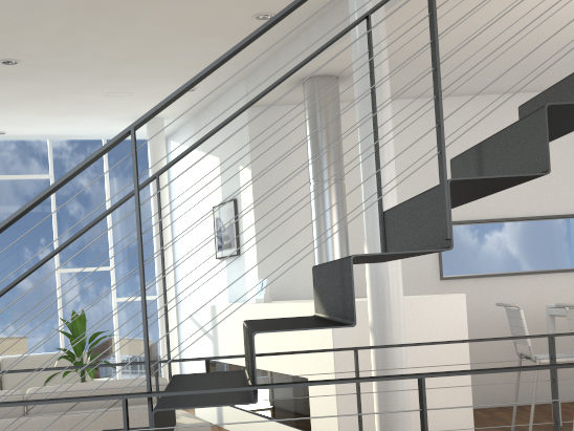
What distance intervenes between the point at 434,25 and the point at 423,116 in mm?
4402

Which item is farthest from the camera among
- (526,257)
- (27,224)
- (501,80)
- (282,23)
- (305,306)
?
(27,224)

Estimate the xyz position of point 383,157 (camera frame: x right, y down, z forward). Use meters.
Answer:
(0.40, -0.23, 3.84)

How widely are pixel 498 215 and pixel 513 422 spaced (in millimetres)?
1703

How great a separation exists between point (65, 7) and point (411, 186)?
283 centimetres

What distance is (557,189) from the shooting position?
261 inches

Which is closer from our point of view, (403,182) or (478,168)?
(478,168)

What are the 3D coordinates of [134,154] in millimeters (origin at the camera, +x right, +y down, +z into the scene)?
(-357, -141, 2184)

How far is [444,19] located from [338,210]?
56.2 inches

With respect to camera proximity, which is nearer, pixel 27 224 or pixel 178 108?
pixel 178 108

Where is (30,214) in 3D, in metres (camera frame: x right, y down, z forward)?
(-2.31, -0.01, 8.34)

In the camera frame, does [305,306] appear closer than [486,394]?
Yes

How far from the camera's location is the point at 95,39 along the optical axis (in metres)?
5.34

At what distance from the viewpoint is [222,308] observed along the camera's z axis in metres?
6.18

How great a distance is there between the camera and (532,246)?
6687 mm

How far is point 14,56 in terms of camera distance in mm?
5564

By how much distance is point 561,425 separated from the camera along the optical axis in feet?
18.2

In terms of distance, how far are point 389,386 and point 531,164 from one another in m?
1.63

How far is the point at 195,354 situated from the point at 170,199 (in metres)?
2.24

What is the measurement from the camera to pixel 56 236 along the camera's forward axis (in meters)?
8.37

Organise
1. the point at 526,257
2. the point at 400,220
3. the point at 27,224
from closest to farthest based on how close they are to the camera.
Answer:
the point at 400,220, the point at 526,257, the point at 27,224

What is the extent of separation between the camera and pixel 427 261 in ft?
21.4

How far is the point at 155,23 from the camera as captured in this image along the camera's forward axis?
16.8 feet
